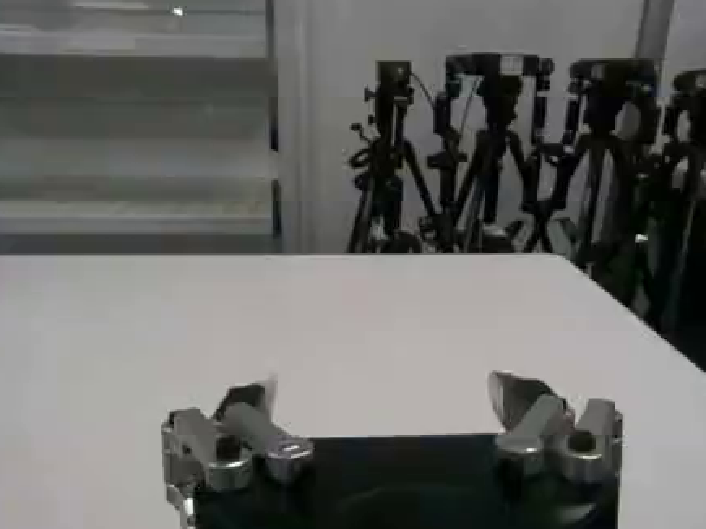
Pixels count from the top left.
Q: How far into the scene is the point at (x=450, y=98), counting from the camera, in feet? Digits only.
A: 4.0
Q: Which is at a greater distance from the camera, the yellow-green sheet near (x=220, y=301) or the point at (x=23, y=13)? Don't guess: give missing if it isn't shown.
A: missing
